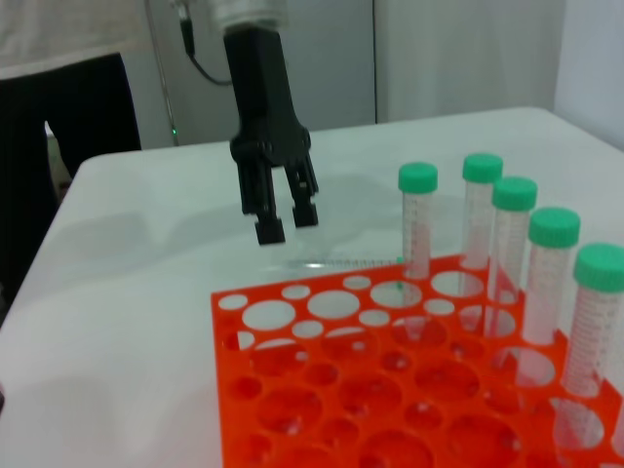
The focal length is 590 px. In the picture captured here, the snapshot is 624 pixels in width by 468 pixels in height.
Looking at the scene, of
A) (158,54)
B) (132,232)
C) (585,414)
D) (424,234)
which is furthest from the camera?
(158,54)

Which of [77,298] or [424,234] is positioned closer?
[424,234]

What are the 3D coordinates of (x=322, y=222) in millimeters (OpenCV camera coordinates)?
(3, -12, 544)

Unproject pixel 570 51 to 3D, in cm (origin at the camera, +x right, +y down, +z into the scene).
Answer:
(31.3, -22.9, 73.9)

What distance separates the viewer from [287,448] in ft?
0.818

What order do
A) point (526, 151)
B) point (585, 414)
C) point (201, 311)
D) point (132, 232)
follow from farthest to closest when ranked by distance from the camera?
point (526, 151), point (132, 232), point (201, 311), point (585, 414)

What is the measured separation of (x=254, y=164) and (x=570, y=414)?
256 mm

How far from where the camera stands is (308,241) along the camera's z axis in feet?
1.690

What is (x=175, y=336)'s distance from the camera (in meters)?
0.405

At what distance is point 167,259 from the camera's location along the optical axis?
1.623 feet

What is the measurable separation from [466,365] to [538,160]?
0.436 m

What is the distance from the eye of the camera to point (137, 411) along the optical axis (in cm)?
34.5

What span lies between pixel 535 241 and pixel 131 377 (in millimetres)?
254

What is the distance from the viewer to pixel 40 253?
51.2cm

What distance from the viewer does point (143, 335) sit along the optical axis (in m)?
0.407

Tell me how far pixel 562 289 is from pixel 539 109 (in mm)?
609

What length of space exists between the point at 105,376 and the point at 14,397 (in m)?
0.053

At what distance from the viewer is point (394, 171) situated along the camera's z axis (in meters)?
0.644

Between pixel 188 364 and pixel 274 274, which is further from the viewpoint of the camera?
pixel 274 274

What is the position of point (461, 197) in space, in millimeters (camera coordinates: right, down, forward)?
(141, -38, 581)

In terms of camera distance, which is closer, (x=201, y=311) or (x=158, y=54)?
(x=201, y=311)

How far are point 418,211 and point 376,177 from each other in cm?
31.6

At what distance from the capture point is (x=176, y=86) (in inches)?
62.76
